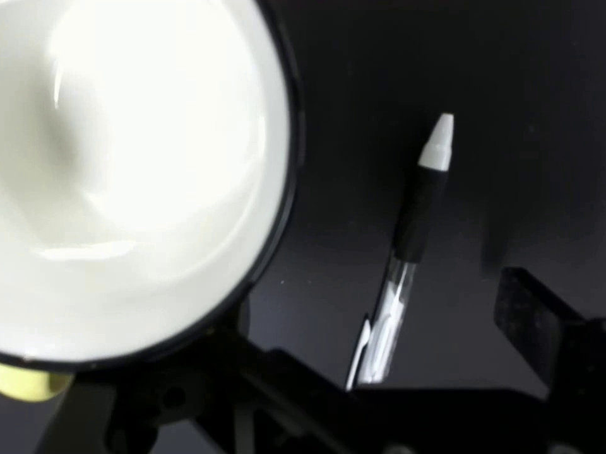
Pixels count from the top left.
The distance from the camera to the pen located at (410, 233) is 175 mm.
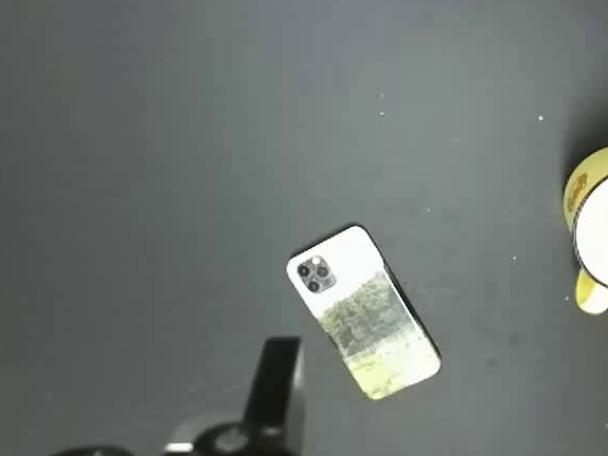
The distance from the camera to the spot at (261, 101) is 616 mm.
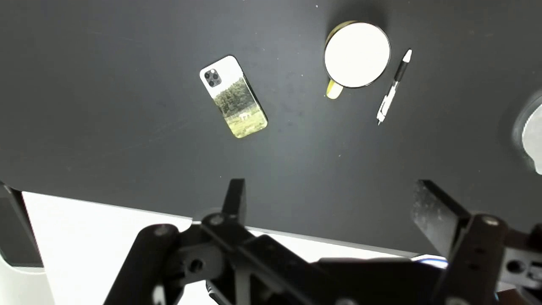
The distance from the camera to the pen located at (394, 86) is 552 mm.
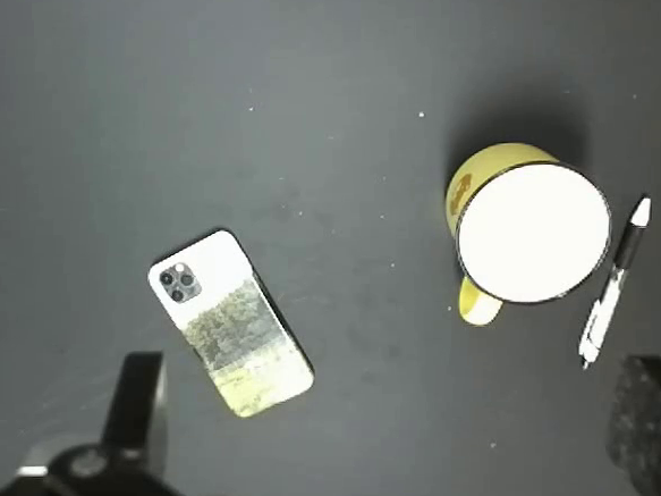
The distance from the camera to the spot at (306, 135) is 610 mm.
